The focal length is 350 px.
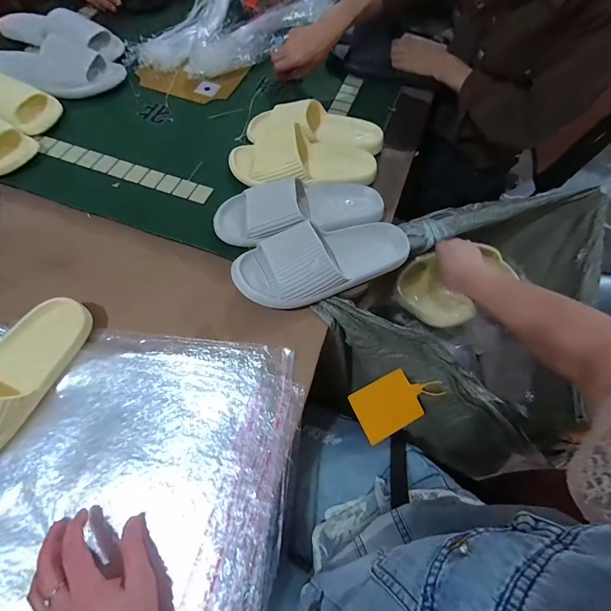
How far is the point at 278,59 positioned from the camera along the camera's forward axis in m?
0.708

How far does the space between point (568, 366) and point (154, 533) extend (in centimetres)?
49.3

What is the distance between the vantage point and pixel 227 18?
2.824ft

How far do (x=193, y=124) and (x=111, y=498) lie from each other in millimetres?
629

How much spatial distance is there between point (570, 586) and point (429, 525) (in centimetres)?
20.4

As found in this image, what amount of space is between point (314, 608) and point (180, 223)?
52.3 cm

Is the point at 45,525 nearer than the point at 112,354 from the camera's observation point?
Yes

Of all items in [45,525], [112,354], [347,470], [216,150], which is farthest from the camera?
[216,150]

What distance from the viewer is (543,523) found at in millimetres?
226

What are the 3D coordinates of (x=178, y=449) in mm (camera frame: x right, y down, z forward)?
(-151, 171, 410)

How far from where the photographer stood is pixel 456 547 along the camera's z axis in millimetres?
228

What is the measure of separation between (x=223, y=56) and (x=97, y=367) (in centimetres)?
65.7

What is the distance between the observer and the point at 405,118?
0.774m

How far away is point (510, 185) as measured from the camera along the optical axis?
1.643m

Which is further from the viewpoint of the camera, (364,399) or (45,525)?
(364,399)

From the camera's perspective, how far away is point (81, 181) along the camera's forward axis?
58.0 cm

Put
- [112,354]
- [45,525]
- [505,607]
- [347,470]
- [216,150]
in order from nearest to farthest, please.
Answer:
[505,607], [45,525], [112,354], [347,470], [216,150]

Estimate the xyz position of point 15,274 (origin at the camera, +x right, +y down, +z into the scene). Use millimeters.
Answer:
(-429, -46, 510)

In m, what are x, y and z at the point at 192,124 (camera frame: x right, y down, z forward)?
(-0.216, -0.348, 0.663)

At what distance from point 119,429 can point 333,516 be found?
0.998 ft

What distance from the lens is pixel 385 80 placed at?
75.2 cm

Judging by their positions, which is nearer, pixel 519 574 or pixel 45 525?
pixel 519 574

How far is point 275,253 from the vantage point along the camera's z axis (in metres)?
0.483
